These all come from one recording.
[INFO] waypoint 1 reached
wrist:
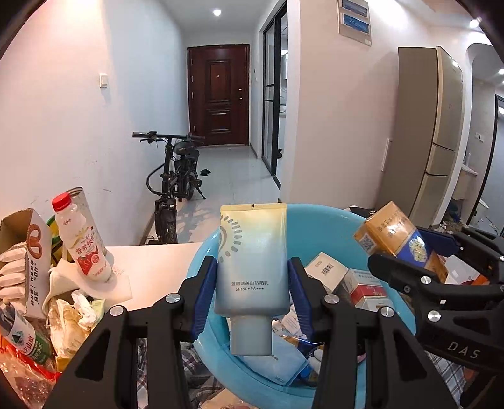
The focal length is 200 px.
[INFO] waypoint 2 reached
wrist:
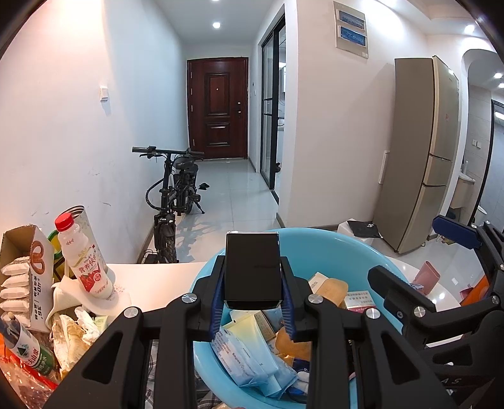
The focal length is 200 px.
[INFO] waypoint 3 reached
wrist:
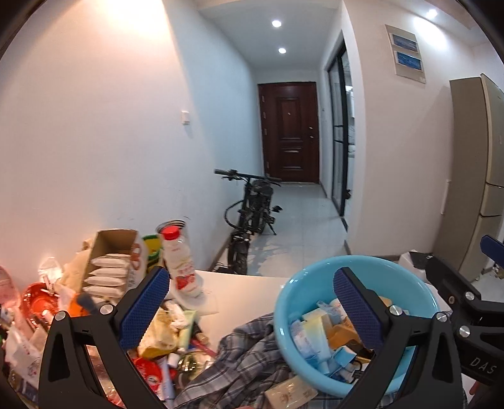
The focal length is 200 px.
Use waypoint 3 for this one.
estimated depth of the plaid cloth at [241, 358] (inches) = 10.2
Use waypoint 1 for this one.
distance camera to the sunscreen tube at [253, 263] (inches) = 4.4
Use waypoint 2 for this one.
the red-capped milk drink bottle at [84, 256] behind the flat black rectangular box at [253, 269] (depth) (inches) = 5.8
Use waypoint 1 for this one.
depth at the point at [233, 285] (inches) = 4.0
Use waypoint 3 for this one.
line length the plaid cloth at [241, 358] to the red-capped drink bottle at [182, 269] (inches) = 9.3
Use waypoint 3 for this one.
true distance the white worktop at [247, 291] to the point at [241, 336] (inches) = 6.4
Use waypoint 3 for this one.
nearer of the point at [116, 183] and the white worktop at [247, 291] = white worktop at [247, 291]
